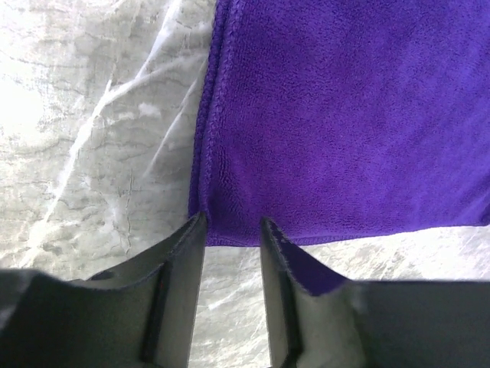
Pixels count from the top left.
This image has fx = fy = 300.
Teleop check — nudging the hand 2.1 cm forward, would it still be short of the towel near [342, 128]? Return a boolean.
true

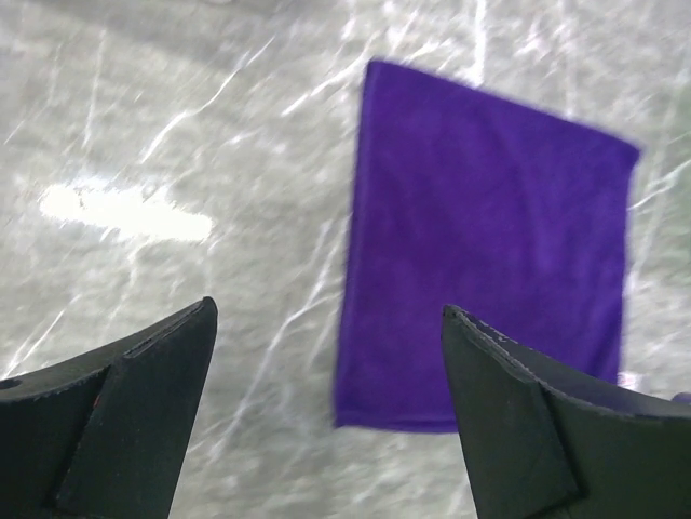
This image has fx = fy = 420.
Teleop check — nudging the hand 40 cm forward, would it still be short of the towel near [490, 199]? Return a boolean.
false

